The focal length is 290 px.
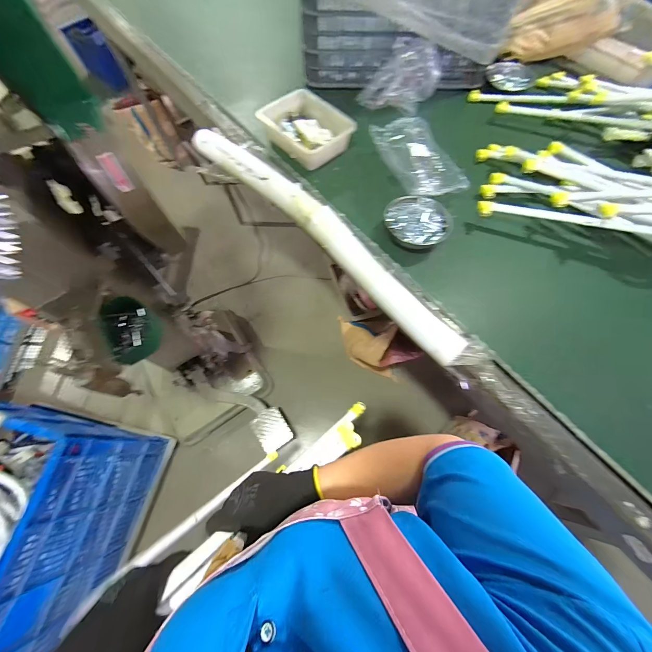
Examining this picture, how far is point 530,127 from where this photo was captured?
88.6 centimetres

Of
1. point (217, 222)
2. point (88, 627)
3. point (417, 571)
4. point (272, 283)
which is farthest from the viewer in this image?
point (217, 222)

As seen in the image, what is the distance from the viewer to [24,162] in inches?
23.47

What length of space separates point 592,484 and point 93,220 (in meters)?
1.267

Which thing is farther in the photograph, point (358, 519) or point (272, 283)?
point (272, 283)

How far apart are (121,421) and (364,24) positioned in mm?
1833

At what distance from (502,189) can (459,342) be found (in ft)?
1.501

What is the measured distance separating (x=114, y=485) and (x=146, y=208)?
1039 millimetres

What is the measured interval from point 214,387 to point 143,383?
1.350 ft

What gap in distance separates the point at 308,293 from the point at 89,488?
120.9 centimetres

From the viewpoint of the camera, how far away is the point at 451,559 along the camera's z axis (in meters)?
0.196

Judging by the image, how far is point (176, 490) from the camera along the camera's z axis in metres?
1.303

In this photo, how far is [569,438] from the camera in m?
0.554

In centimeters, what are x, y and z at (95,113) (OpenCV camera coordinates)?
(-39.6, -36.4, 49.9)

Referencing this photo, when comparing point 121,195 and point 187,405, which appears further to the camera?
point 187,405

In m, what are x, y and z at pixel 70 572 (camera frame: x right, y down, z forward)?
(-0.797, 0.768, 0.907)

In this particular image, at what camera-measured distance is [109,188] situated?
0.574 meters

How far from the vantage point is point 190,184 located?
2048 mm

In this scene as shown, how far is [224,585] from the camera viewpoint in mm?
225

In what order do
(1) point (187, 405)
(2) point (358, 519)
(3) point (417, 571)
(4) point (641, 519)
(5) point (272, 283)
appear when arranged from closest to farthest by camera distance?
1. (3) point (417, 571)
2. (2) point (358, 519)
3. (4) point (641, 519)
4. (1) point (187, 405)
5. (5) point (272, 283)

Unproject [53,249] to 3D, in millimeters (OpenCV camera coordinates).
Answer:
(-555, -155, 593)

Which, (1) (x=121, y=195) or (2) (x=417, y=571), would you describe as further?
(1) (x=121, y=195)

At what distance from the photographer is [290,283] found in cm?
164.1
